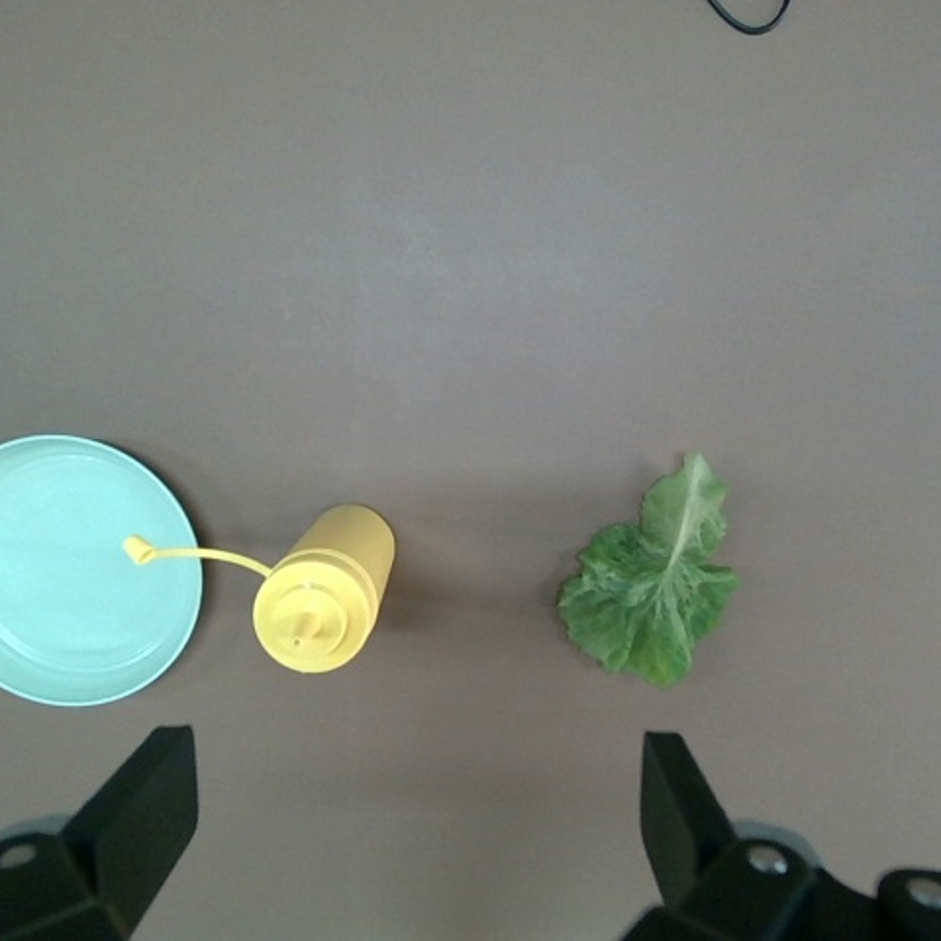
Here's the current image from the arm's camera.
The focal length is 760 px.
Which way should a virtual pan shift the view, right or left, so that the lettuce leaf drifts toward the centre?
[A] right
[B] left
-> [A] right
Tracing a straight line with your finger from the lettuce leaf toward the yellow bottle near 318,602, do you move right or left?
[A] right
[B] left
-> [B] left
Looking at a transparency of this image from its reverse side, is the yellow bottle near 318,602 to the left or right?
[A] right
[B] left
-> [A] right
